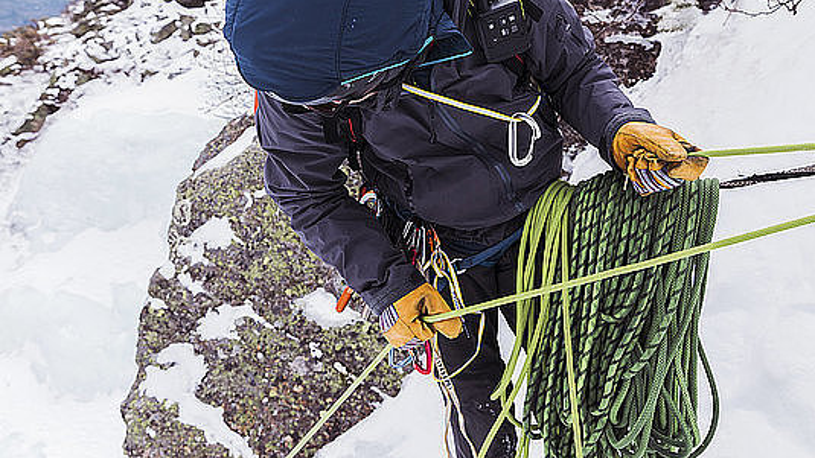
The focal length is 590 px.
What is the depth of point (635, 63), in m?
2.594
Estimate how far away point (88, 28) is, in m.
7.305
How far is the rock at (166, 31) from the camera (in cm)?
687.9
